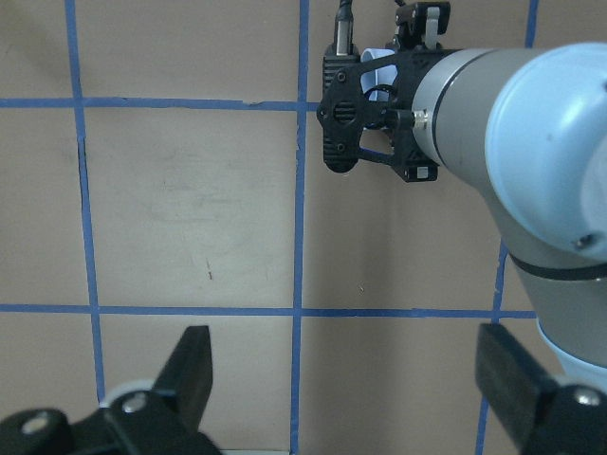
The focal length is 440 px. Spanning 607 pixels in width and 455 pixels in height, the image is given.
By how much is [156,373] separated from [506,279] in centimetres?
43.7

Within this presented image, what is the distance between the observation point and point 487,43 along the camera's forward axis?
0.468 meters

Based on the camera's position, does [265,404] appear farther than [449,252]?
Yes

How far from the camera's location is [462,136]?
0.678 feet

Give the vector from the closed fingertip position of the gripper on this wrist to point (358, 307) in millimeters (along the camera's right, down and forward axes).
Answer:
(44, 59, 369)

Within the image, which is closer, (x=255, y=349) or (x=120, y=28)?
(x=120, y=28)

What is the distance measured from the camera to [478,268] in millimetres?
521

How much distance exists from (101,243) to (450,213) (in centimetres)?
39.9

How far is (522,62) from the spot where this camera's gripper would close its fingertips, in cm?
13.4

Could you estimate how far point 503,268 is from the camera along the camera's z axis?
52.1 cm

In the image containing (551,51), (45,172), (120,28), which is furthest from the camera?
(45,172)

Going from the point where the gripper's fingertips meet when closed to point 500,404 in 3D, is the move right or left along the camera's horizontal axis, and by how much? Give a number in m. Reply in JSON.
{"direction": "right", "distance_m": 0.042}

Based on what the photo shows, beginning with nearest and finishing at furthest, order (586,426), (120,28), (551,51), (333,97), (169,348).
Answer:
(586,426)
(551,51)
(333,97)
(120,28)
(169,348)

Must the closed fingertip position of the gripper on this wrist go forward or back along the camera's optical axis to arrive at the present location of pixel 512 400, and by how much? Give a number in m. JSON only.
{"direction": "back", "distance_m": 0.042}

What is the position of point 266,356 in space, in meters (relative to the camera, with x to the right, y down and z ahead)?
(-0.054, 0.160, 0.540)

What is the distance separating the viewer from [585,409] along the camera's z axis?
0.094 meters

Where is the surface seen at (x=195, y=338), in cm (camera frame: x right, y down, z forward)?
(-3.4, 3.4, 13.2)

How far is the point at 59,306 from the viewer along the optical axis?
521mm

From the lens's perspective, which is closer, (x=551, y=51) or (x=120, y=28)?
(x=551, y=51)

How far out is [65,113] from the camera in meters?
0.475

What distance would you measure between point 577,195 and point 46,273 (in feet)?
1.772

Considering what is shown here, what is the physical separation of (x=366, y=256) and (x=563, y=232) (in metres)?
0.357

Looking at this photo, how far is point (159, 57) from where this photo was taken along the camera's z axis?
465mm

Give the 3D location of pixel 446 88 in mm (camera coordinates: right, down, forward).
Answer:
(73, -74, 239)

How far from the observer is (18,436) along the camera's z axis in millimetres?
88

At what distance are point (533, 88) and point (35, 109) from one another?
494 mm

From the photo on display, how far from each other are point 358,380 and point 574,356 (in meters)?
0.363
